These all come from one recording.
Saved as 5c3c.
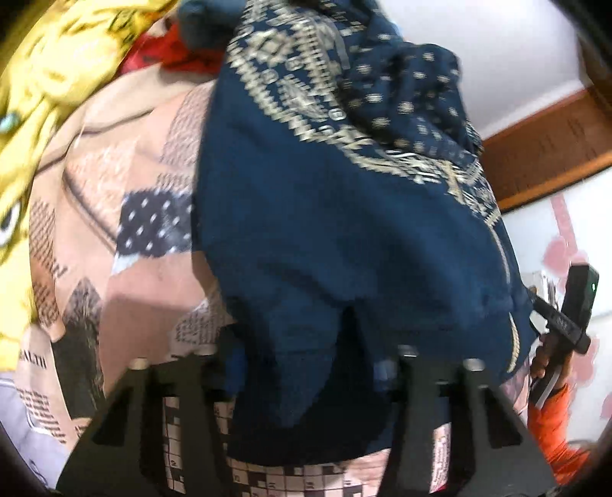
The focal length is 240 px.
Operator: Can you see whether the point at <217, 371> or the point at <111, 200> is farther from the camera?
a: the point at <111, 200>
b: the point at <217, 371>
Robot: a: the point at <111, 200>
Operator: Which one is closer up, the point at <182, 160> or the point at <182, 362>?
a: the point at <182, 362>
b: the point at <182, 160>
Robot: a: the point at <182, 362>
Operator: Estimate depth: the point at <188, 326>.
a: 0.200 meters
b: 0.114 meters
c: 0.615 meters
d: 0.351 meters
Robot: b: 0.114 meters
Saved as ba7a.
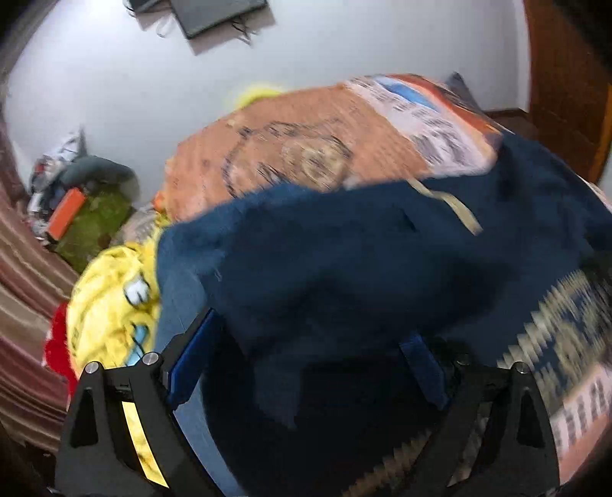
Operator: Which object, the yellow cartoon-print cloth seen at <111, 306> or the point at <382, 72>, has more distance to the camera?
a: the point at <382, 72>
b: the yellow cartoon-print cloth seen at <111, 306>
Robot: a: the point at <382, 72>
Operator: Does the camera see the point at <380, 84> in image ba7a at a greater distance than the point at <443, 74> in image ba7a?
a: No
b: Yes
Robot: a: No
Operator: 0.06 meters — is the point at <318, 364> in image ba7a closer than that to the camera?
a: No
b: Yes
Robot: a: No
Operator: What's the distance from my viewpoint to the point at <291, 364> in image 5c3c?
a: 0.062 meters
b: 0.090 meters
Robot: b: 0.090 meters
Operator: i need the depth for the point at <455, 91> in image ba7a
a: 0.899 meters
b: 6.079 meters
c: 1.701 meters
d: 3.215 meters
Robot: a: 0.899 meters
